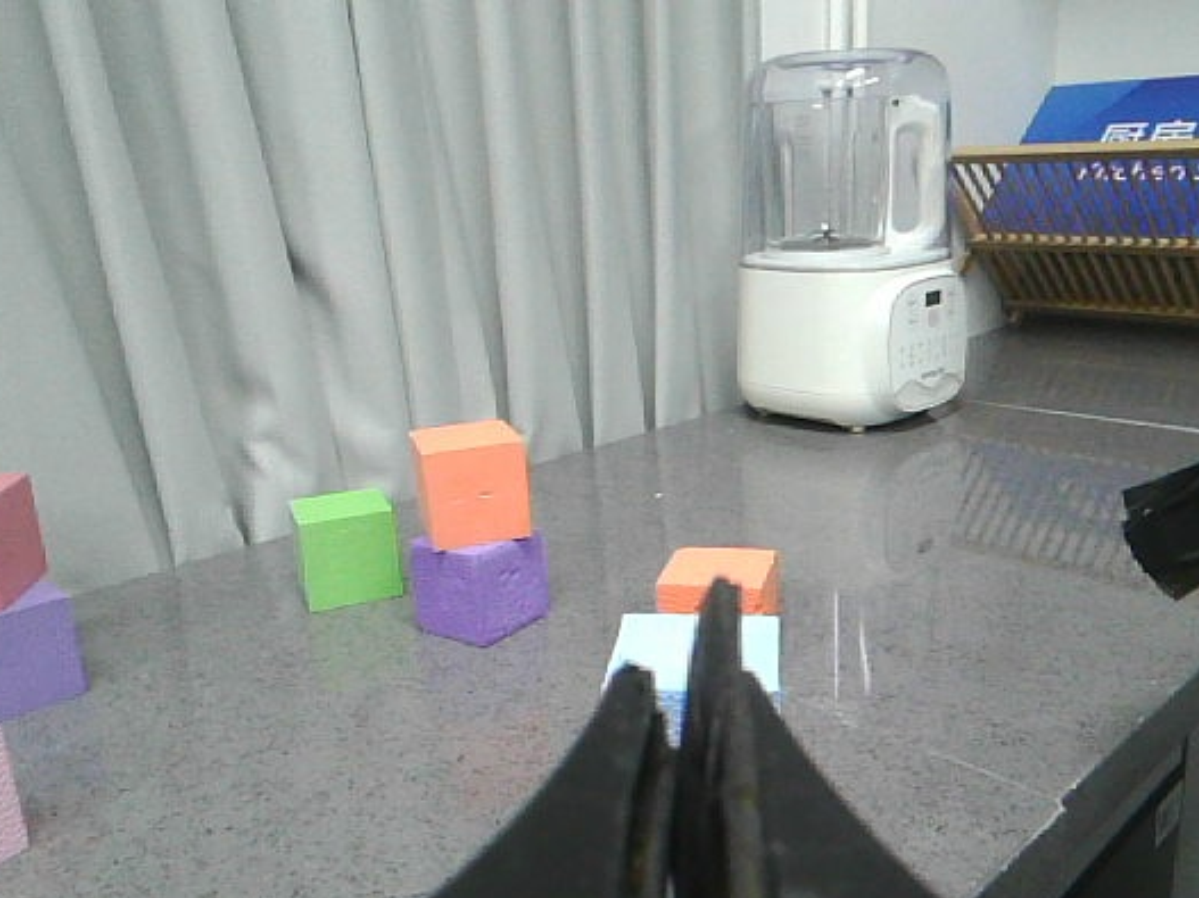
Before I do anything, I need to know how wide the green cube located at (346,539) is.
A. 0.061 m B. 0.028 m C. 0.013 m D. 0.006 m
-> A
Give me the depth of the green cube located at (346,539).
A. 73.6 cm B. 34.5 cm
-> A
